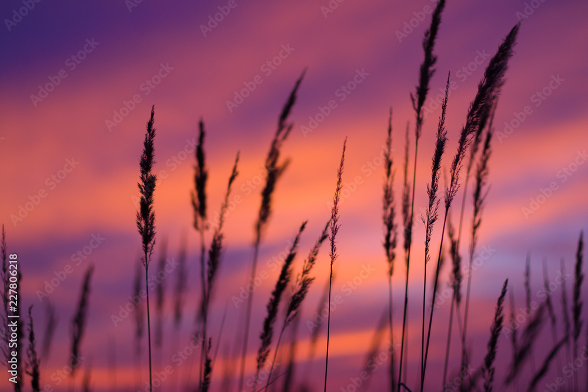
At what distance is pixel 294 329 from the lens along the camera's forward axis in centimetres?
374

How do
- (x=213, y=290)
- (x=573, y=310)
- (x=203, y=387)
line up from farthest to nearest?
1. (x=573, y=310)
2. (x=213, y=290)
3. (x=203, y=387)

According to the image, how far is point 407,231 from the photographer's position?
3.26 metres

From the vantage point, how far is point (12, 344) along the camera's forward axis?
7.99ft

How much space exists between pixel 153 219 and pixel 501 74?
208 cm

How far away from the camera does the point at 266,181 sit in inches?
125

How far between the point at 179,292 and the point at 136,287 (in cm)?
54

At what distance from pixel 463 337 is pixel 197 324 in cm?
281

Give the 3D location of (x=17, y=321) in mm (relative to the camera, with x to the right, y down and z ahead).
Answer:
(-1460, 664, 2395)

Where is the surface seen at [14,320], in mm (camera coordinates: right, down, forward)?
(-1461, 653, 2375)

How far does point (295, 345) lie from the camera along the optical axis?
358 centimetres

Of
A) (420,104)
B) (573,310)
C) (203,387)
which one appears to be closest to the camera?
(203,387)

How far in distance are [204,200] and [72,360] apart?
1.97 meters

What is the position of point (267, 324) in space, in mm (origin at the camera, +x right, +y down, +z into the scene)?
(-150, 717, 2539)

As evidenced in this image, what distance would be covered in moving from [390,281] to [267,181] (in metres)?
1.27

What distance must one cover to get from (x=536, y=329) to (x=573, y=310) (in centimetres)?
168

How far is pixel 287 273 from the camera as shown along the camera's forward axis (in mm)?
2541

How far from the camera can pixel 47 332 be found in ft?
14.7

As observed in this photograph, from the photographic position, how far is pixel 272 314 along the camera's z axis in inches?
100

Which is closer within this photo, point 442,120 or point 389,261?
point 442,120

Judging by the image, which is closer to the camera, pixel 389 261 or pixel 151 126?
pixel 151 126

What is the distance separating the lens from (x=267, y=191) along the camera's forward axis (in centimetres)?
321

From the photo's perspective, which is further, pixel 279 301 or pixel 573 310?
pixel 573 310
